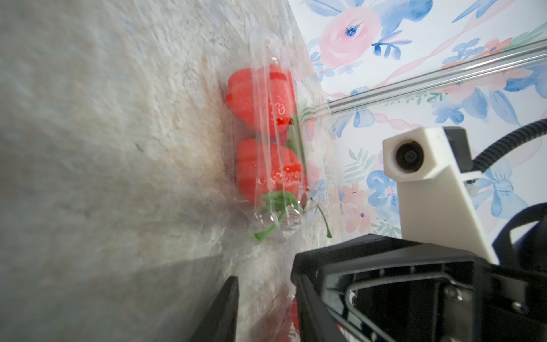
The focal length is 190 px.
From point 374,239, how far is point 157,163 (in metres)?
0.138

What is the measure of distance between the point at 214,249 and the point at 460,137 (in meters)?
0.167

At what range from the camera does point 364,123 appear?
2.053ft

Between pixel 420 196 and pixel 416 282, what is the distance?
0.060m

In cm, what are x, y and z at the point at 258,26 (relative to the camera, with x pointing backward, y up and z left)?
(-16.9, 12.3, 0.9)

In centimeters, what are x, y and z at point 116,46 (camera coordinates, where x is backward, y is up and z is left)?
(-6.4, 4.0, 5.1)

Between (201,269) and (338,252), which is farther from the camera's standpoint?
(338,252)

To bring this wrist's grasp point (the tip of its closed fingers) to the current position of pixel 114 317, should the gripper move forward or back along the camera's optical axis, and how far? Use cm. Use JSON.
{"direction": "back", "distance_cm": 4.0}

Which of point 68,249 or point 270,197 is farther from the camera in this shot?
point 270,197

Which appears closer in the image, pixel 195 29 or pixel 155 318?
pixel 155 318

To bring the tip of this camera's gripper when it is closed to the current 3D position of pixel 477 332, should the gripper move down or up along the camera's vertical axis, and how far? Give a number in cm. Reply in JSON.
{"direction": "down", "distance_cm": 1.8}

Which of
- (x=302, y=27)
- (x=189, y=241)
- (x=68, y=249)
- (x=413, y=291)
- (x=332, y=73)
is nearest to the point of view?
(x=68, y=249)

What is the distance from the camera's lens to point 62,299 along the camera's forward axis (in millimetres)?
47

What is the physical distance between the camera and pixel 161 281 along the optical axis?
69 millimetres

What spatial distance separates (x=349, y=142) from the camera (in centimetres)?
64.0

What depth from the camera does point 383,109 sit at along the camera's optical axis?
60.4 centimetres

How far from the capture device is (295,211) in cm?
10.8

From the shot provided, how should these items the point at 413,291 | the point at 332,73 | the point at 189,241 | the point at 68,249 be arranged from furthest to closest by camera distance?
the point at 332,73 → the point at 413,291 → the point at 189,241 → the point at 68,249

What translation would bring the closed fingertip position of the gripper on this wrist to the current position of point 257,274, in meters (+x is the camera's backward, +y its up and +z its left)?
(-0.031, -0.011, 0.007)

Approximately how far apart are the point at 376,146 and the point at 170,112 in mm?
649

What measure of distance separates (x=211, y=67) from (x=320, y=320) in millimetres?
121

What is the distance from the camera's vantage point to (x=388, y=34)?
0.406 metres

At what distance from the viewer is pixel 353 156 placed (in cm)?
63.0

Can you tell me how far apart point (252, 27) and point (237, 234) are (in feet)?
0.506

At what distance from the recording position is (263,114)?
0.344ft

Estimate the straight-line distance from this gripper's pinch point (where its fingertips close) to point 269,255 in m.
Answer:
0.048

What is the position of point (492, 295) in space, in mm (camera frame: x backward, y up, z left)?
(-94, -55, -110)
